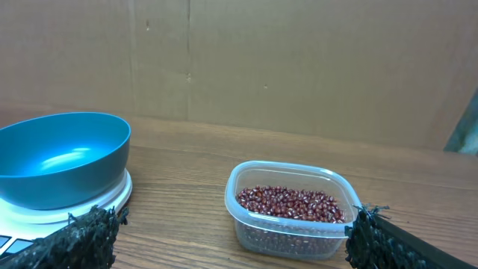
Aligning the TCP with the white scale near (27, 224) requires a shift to the left.
Aligning the TCP with the blue bowl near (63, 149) requires a shift to the left.
To bring the jaws onto the white scale vertically in the wrist view, the gripper should travel 0.138 m down.
